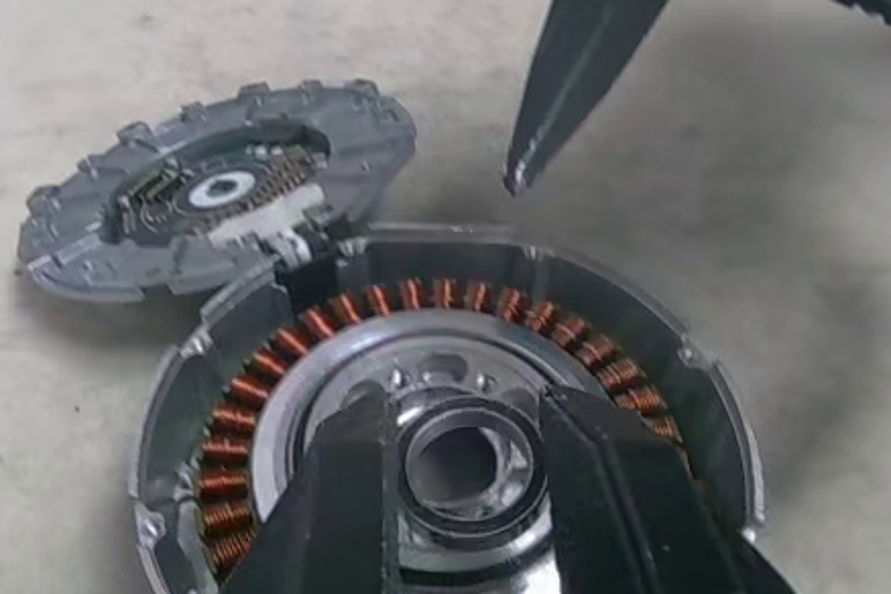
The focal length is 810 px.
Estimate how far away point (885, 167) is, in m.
0.18
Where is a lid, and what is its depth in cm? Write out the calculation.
Location: (239, 182)
Edges: (19, 247), (414, 134)
Apparent size = √((414 − 19)² + (247 − 134)²) = 411 px
Physical size ≈ 8.3 cm
Depth = focal length × physical size / apparent size = 810 × 8.3 / 411 = 16.4 cm
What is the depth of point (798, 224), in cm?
17.0
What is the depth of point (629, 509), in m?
0.07
